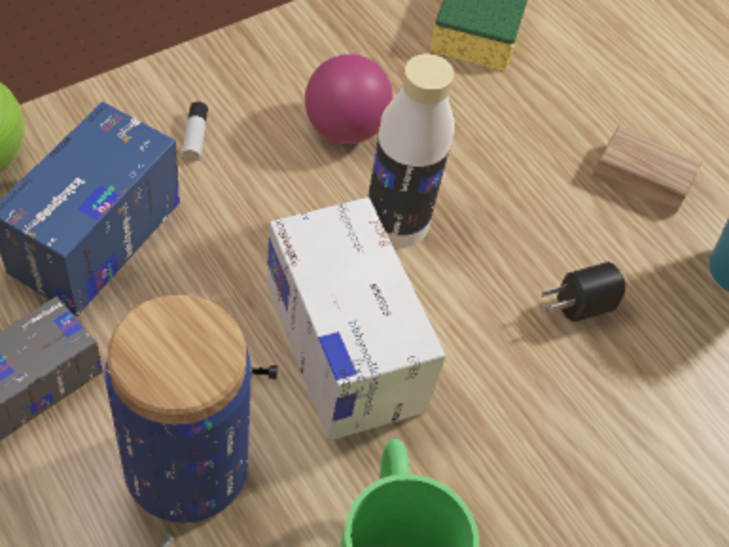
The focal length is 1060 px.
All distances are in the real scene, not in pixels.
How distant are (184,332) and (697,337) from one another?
0.386 meters

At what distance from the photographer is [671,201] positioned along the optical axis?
0.809 m

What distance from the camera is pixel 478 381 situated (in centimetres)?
71.6

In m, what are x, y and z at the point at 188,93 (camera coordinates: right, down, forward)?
(-0.140, -0.143, 0.837)

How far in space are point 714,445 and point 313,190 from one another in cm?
32.9

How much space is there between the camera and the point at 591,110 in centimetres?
87.1

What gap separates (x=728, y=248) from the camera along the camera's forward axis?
75.8 centimetres

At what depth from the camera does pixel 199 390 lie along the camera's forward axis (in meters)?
0.526

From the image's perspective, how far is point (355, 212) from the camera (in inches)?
27.22

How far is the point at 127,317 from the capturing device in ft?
1.791

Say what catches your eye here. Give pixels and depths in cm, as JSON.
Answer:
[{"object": "block", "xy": [646, 169], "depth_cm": 80.9}]

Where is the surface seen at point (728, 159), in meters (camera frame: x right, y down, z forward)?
(0.280, -0.088, 0.855)

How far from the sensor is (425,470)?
67.5cm
